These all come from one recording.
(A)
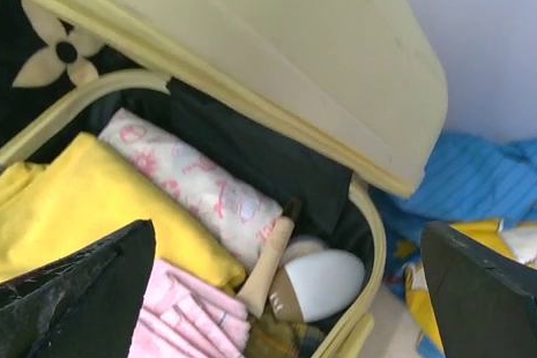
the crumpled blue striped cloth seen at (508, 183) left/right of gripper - right
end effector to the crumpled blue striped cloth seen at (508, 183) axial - 164 mm
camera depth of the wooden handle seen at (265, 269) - 418 mm
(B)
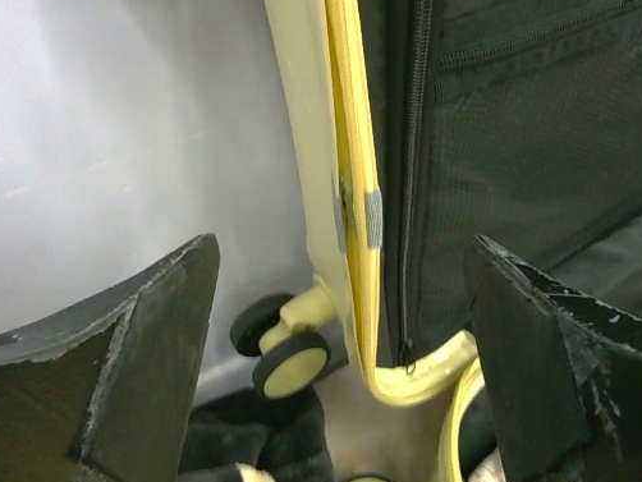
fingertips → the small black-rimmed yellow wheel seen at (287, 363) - 186 mm
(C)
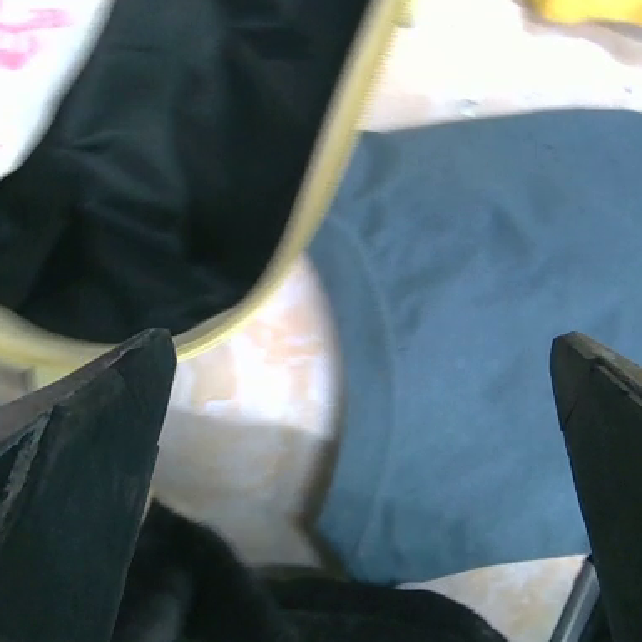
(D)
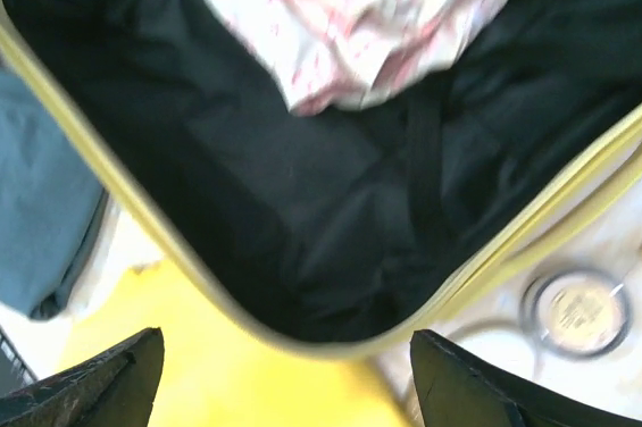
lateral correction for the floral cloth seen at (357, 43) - 45 mm right
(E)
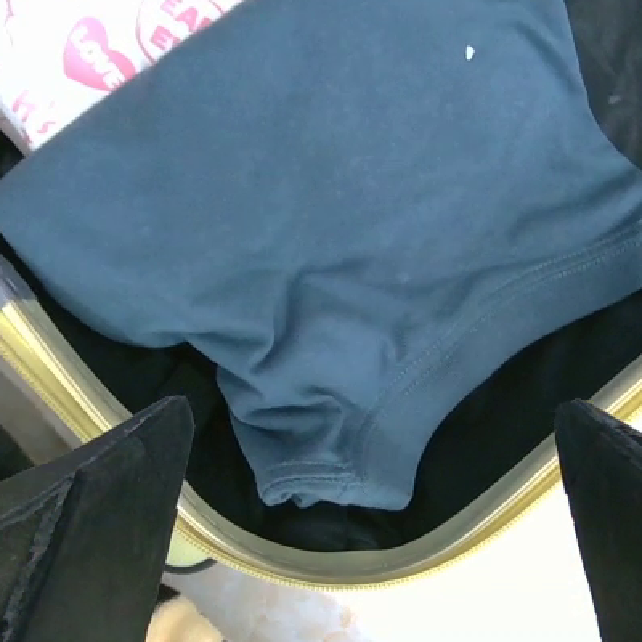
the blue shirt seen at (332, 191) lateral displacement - 18 mm left
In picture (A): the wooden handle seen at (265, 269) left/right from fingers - 28 mm left
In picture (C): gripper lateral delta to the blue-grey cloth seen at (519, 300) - 79 mm right
